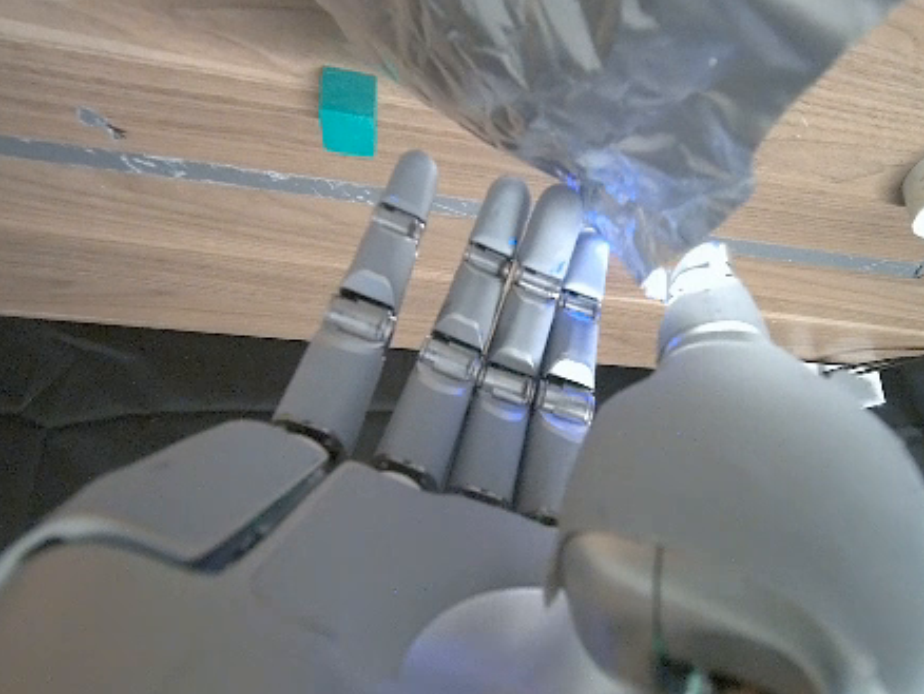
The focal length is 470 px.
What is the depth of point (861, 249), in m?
0.381
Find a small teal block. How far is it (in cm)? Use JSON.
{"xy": [347, 106], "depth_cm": 22.8}
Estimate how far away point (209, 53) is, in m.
0.225
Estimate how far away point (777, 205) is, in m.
0.330
